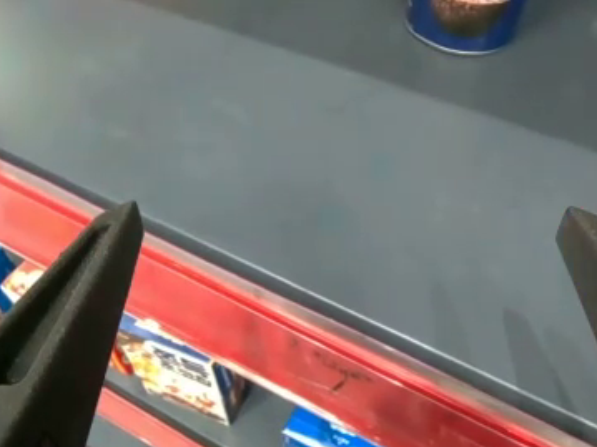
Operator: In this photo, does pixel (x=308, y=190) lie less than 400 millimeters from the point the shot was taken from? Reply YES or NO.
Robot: YES.
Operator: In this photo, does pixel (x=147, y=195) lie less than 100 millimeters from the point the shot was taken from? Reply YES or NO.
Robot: NO.
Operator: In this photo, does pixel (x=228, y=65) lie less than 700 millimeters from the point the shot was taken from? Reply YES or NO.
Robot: YES.
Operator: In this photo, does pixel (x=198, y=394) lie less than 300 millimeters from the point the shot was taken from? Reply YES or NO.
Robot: NO.
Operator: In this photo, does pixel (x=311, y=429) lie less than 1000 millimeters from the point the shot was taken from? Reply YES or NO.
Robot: YES.
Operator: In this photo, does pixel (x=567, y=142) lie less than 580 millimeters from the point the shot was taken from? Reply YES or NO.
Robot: YES.
